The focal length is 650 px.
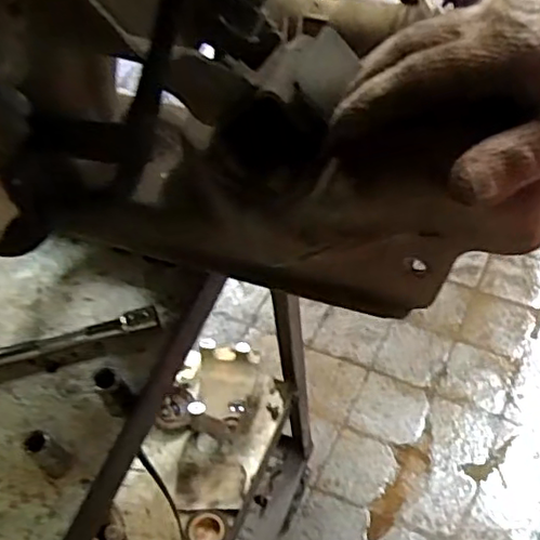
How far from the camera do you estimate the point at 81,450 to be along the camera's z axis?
486mm

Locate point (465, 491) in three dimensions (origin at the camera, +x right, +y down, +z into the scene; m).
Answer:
(0.412, 0.466, 1.291)

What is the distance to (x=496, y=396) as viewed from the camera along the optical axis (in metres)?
1.41

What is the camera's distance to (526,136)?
0.31 m

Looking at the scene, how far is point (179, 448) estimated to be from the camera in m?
0.96

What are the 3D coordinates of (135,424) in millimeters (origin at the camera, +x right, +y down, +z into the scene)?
(-101, 118, 494)

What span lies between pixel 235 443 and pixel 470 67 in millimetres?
748

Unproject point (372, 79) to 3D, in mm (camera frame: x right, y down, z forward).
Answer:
(53, -94, 350)

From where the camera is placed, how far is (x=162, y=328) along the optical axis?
1.766 ft

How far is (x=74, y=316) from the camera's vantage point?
564mm

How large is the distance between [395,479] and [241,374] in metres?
0.52

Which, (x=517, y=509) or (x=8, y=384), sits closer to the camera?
(x=8, y=384)

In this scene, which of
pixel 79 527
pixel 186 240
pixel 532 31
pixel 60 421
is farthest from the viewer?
pixel 186 240

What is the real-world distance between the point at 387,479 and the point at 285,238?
104.7 centimetres

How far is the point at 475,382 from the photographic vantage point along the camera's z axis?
144.1 cm

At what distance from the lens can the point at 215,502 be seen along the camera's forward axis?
0.90 meters

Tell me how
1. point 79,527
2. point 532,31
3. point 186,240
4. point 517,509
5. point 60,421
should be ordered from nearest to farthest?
point 532,31 < point 79,527 < point 60,421 < point 186,240 < point 517,509

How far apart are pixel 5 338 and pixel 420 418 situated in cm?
104.3

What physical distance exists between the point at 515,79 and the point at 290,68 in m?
0.14

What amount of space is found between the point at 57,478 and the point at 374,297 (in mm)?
271

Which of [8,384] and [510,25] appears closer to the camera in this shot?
[510,25]

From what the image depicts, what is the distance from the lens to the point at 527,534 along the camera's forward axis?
122.1 centimetres
